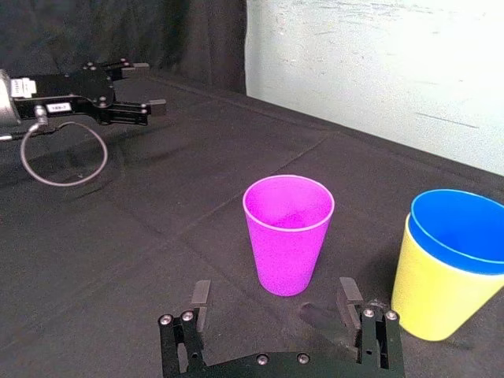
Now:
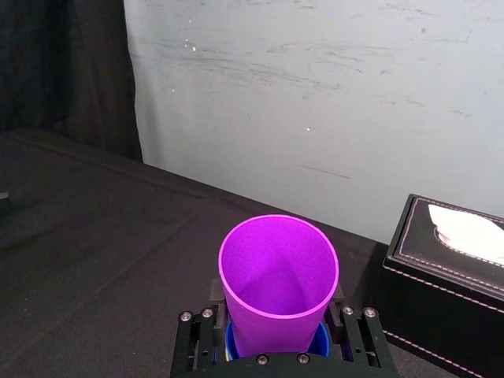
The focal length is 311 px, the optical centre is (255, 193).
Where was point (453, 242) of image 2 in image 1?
out of view
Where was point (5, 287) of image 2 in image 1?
[159, 185]
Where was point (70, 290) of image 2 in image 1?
[212, 193]
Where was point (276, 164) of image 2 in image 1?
[388, 111]
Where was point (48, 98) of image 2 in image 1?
[168, 40]
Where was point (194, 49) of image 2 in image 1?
out of view
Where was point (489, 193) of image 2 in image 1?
out of view
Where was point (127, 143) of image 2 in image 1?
[234, 87]
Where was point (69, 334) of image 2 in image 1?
[218, 225]
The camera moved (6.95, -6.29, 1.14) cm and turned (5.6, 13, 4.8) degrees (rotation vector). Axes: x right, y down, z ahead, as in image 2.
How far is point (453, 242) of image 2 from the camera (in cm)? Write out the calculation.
In image 1: out of view, so can't triangulate
Estimated depth ≈ 26.8 cm
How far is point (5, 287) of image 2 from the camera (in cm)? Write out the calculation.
In image 1: (159, 185)
Lens distortion: small
With the camera's turn undone = (159, 185) rotated by (-5.6, -13, -4.8) degrees = (75, 228)
Shift in x = 75 - 5 = 70 px
Pixels from centre = 75 - 255 = -180 px
Depth = (focal length * move right - pixels from centre * move ahead) / shift = (311 * 6.95 - (-180) * 1.14) / 70 = (2161.45 - (-205.2)) / 70 = 2366.65 / 70 = 33.8 cm
